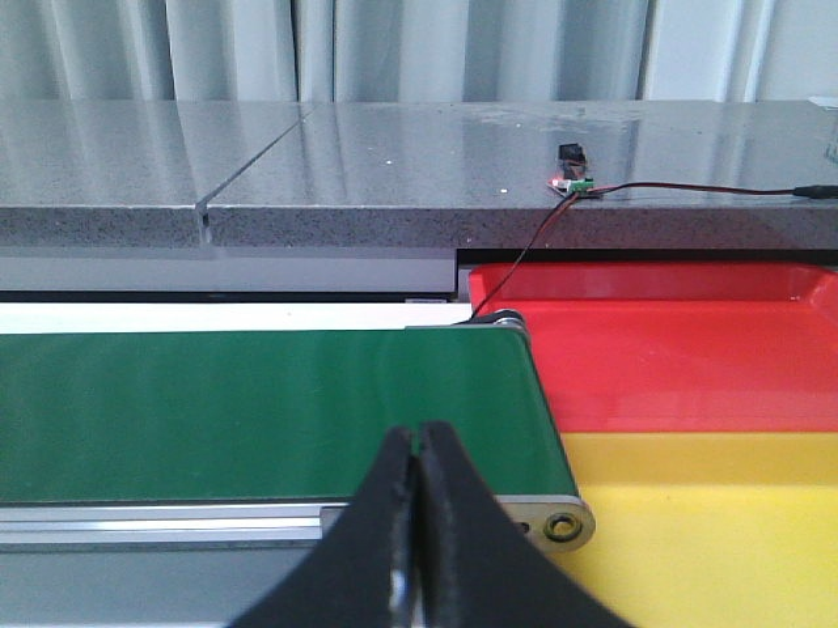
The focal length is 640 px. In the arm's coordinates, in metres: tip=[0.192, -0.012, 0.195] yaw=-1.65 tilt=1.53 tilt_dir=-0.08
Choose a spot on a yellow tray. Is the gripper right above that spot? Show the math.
Yellow tray: pixel (716, 535)
Spot straight below the gripper: below the image
Error right in the image ≈ 0.143 m
Error up in the image ≈ 0.168 m
Image right, in the arm's axes = (cos(yaw), sin(yaw)) = (cos(-1.65), sin(-1.65)) = (-0.079, -0.997)
Image up, in the arm's axes = (-sin(yaw), cos(yaw)) = (0.997, -0.079)
Move = error right * image right + error up * image up = 0.143 * (-0.079, -0.997) + 0.168 * (0.997, -0.079) = (0.156, -0.156) m
New position = tip + move = (0.192, -0.012) + (0.156, -0.156) = (0.348, -0.168) m
Length of the move = sqrt(0.156^2 + (-0.156)^2) = 0.221 m
Lined up (within 0.02 m)? 0.221 >= 0.02, so no
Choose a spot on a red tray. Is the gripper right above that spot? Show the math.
Red tray: pixel (647, 347)
Spot straight below the gripper: below the image
Error right in the image ≈ 0.172 m
Error up in the image ≈ 0.370 m
Image right, in the arm's axes = (cos(yaw), sin(yaw)) = (cos(-1.65), sin(-1.65)) = (-0.079, -0.997)
Image up, in the arm's axes = (-sin(yaw), cos(yaw)) = (0.997, -0.079)
Move = error right * image right + error up * image up = 0.172 * (-0.079, -0.997) + 0.370 * (0.997, -0.079) = (0.355, -0.201) m
New position = tip + move = (0.192, -0.012) + (0.355, -0.201) = (0.547, -0.213) m
Length of the move = sqrt(0.355^2 + (-0.201)^2) = 0.408 m
Lined up (within 0.02 m)? 0.408 >= 0.02, so no
